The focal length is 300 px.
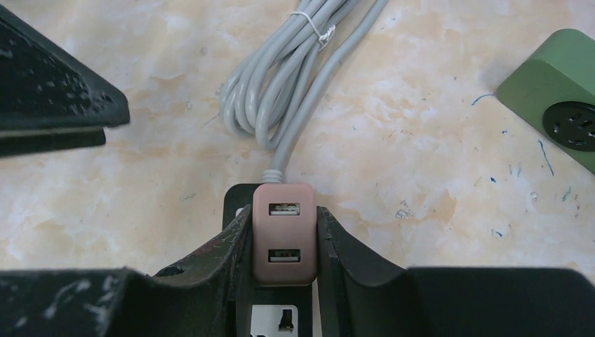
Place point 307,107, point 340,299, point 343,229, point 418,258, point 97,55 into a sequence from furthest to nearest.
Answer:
point 97,55 → point 307,107 → point 418,258 → point 343,229 → point 340,299

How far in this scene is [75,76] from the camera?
10.3 cm

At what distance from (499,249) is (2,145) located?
26.2 cm

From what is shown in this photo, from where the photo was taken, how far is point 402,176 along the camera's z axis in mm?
198

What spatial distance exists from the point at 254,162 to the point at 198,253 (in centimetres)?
12.3

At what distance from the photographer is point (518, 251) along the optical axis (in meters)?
0.18

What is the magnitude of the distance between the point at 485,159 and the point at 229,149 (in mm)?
171

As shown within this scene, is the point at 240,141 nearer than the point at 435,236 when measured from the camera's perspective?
No

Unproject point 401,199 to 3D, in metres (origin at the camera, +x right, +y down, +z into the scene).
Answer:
(0.067, 0.019, 0.194)

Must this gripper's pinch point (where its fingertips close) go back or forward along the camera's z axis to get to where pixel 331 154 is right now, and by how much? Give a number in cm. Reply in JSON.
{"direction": "forward", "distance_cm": 5.7}

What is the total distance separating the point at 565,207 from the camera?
187 millimetres

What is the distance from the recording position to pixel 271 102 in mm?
185

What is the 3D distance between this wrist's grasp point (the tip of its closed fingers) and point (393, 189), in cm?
8.1

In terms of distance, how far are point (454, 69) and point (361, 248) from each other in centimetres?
18.3

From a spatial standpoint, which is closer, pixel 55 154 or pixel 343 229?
pixel 343 229

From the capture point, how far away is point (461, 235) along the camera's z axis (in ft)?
0.61

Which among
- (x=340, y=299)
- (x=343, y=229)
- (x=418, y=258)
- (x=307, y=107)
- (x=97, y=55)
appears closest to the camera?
(x=340, y=299)

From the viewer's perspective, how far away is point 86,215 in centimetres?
20.5

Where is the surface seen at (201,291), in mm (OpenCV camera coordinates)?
(-15, 18, 45)

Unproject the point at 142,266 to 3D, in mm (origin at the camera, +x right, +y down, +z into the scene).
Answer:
(-100, 61, 193)

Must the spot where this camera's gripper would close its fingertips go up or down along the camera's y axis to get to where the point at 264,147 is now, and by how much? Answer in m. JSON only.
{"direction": "up", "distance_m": 0.036}

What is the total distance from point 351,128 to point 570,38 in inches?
5.14

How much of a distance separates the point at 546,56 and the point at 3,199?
1.178 feet

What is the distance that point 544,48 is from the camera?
17.2 cm

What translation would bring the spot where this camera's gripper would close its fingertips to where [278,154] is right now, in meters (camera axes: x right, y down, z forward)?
(-0.009, -0.031, 0.056)

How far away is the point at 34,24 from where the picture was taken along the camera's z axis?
0.832ft
